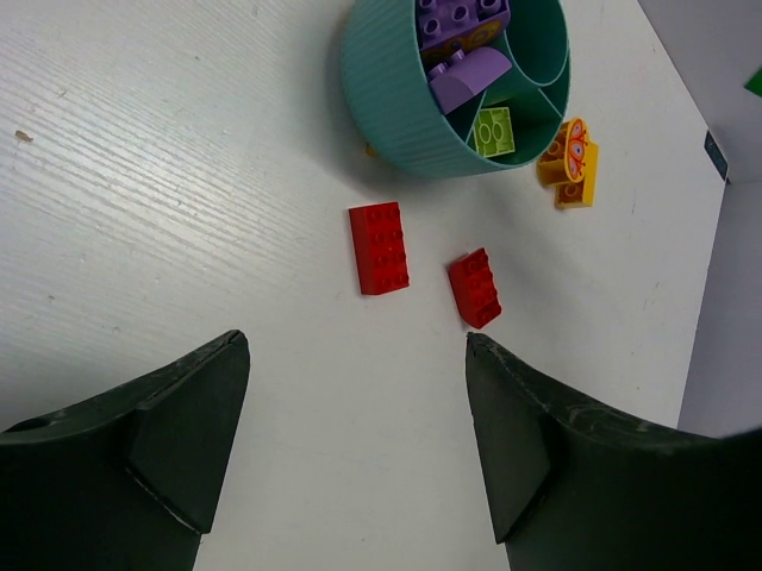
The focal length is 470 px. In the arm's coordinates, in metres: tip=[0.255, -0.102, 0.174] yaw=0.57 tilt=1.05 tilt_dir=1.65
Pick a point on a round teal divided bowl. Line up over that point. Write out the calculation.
Round teal divided bowl: at (395, 112)
Going straight down, the gripper lands at: (192, 314)
Gap right in the picture ≈ 0.099 m
Gap up in the picture ≈ 0.121 m
Picture right, in the arm's axes = (cos(yaw), sin(yaw)) = (cos(0.57), sin(0.57)) = (0.842, 0.540)
Picture up, in the arm's axes = (-sin(yaw), cos(yaw)) = (-0.540, 0.842)
Move = gap right × picture right + gap up × picture up = 0.099 × (0.842, 0.540) + 0.121 × (-0.540, 0.842) = (0.018, 0.155) m
New position = tip + move = (0.255, -0.102) + (0.018, 0.155) = (0.273, 0.053) m
Length of the move = √(0.018² + 0.155²) = 0.156 m
Lined up before the move (within 0.02 m)? 0.156 ≥ 0.02, so no
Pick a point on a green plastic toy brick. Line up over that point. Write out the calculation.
Green plastic toy brick: at (493, 131)
Going straight down, the gripper lands at: (192, 314)
Gap right in the picture ≈ 0.177 m
Gap up in the picture ≈ 0.122 m
Picture right, in the arm's axes = (cos(yaw), sin(yaw)) = (cos(0.57), sin(0.57)) = (0.842, 0.540)
Picture up, in the arm's axes = (-sin(yaw), cos(yaw)) = (-0.540, 0.842)
Move = gap right × picture right + gap up × picture up = 0.177 × (0.842, 0.540) + 0.122 × (-0.540, 0.842) = (0.083, 0.198) m
New position = tip + move = (0.255, -0.102) + (0.083, 0.198) = (0.338, 0.096) m
Length of the move = √(0.083² + 0.198²) = 0.215 m
Lined up before the move (within 0.02 m)? 0.215 ≥ 0.02, so no
